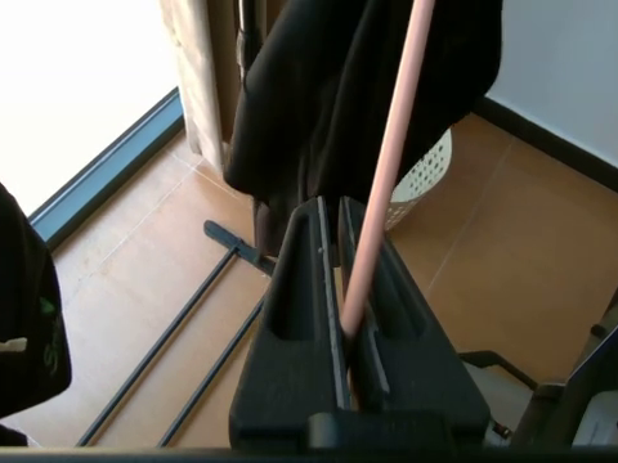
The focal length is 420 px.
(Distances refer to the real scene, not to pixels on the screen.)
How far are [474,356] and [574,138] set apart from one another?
0.89 m

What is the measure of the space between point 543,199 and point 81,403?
1470mm

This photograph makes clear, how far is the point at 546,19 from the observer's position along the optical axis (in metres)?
1.18

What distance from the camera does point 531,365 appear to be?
3.735 ft

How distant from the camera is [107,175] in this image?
1.25 m

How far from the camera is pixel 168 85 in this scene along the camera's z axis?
141.6cm

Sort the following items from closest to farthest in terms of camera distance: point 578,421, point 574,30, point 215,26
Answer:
point 578,421 < point 215,26 < point 574,30

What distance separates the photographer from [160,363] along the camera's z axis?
3.496 ft

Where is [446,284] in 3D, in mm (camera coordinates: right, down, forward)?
(396, 155, 1224)

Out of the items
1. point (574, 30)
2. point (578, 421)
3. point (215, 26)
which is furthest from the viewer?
point (574, 30)

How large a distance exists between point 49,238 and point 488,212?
1308mm

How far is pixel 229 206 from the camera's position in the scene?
1275 millimetres

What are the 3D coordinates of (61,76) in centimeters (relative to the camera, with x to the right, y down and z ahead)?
(-68.8, -43.1, 114.2)

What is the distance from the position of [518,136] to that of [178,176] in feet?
3.81

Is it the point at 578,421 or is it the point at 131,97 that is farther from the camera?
the point at 131,97

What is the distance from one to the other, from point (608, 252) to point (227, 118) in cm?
122.1

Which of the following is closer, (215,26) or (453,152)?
(215,26)

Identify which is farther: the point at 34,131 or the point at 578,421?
the point at 34,131

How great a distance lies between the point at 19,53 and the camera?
1.02 meters

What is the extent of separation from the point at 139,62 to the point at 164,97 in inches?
5.22

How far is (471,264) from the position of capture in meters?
1.26

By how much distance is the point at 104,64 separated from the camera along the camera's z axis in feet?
3.99

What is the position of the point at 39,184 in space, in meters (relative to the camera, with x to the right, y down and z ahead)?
(-0.797, -0.139, 1.215)
